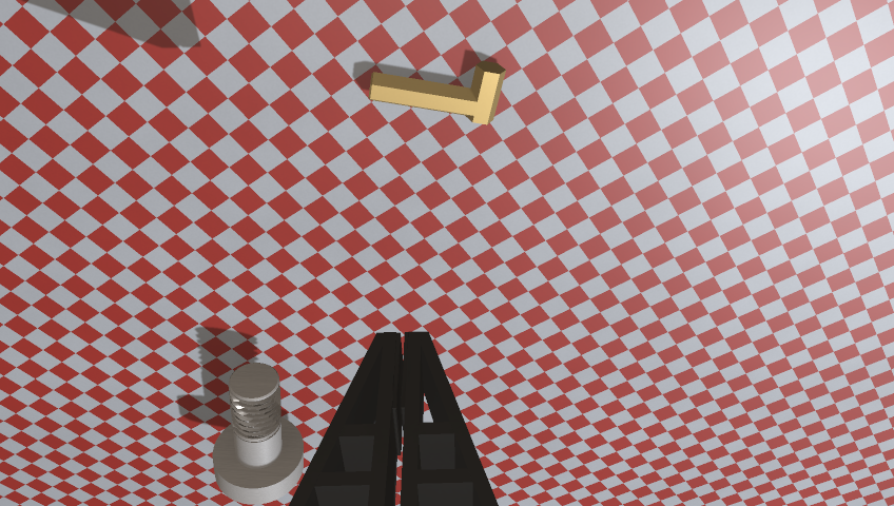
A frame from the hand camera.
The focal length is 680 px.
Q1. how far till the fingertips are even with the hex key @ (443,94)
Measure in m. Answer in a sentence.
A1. Moving straight along its axis, the tool tip reaches the level of the hex key @ (443,94) after 0.086 m.

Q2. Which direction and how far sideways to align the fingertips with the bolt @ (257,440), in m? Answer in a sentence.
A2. With respect to the gripper tips, the lateral displacement of the bolt @ (257,440) is 0.066 m left.

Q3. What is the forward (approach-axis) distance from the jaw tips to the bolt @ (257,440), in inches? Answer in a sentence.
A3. The along-axis distance from the fingertips to the bolt @ (257,440) works out to 2.6 in.

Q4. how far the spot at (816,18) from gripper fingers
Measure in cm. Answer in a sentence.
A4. The distance from the fingertips to the spot at (816,18) is 15.9 cm.

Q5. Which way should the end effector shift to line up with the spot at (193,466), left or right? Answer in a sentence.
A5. Relative to my fingers, the spot at (193,466) is on my left.

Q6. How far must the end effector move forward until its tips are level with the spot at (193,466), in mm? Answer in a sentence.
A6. The approach depth from the fingertips to the spot at (193,466) is about 95 mm.

